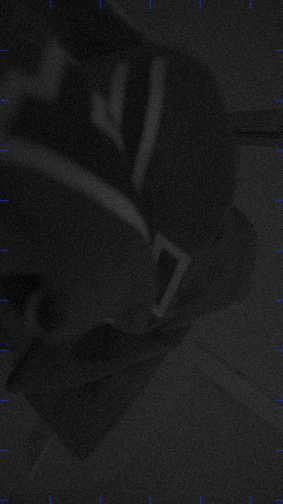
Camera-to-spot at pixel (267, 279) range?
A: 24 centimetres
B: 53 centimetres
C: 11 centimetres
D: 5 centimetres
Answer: B
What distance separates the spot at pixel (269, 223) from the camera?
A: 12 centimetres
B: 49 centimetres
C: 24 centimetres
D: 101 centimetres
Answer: B
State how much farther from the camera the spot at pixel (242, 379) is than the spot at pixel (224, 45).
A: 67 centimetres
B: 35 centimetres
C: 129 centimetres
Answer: B
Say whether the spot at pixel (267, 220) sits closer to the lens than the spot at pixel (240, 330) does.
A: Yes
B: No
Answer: A
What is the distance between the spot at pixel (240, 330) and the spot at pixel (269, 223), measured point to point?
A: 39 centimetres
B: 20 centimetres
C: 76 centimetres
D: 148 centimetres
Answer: A
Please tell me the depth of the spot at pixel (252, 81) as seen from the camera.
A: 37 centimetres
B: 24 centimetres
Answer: A
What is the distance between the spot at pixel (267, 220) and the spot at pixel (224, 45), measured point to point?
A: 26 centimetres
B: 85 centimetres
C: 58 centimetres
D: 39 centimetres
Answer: D
